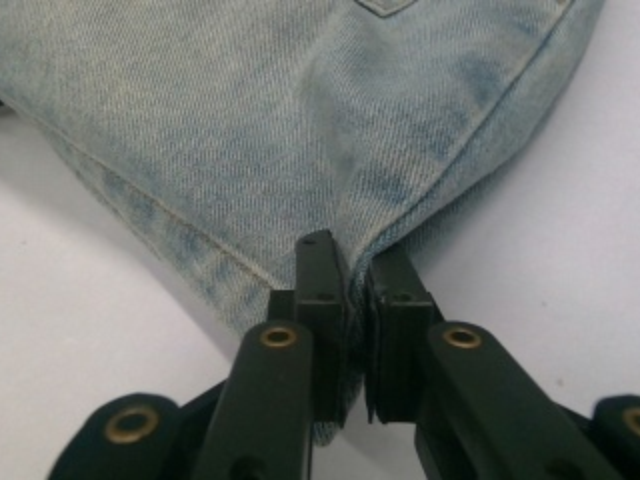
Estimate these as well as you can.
Now find how far the point at (35, 207) is from the hem at pixel (357, 301). Answer in a sentence. In the real scene, the hem at pixel (357, 301) and the point at (35, 207) are separated by 0.133 m, point to point.
Estimate the camera's range to the point at (35, 207). Answer in a sentence. From the viewpoint of this photo, the point at (35, 207) is 0.157 m away.
Which is more close to camera, the hem at pixel (357, 301) or the point at (575, 345)? Answer in a sentence. Between the hem at pixel (357, 301) and the point at (575, 345), the one more in the foreground is the hem at pixel (357, 301).
Roughly how far is the point at (327, 165) from the point at (287, 115) in the actual scene? Answer in a sentence. The real-world distance between the point at (327, 165) and the point at (287, 115) is approximately 0.029 m.
The point at (327, 165) is how far from the camera? Answer in a sentence. From the look of it, the point at (327, 165) is 0.124 m from the camera.
Is the point at (429, 179) at a shallower depth than the point at (603, 219)? yep
